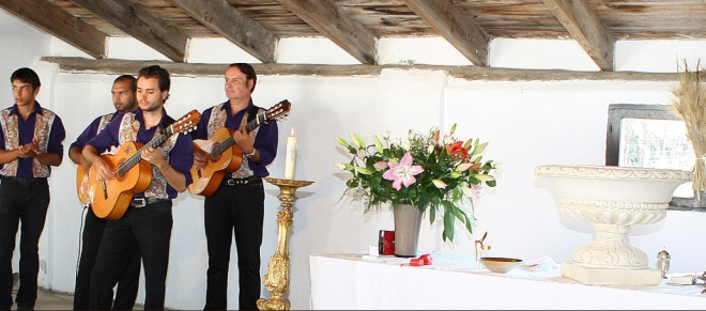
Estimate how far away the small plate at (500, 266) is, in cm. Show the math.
Edge pixels: (479, 260), (522, 262)
True size ≈ 15.1 cm
Size in pixels = √((522 - 479)² + (262 - 260)²) = 43 px
Focal length ≈ 1090 px
Depth = focal length · true size / size in pixels = 1090 · 15.1 / 43 = 382.8 cm
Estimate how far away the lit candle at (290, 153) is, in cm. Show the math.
Edge pixels: (293, 126), (289, 179)
True size ≈ 20.1 cm
Size in pixels = √((293 - 289)² + (179 - 126)²) = 53 px
Depth = focal length · true size / size in pixels = 1090 · 20.1 / 53 = 413.4 cm
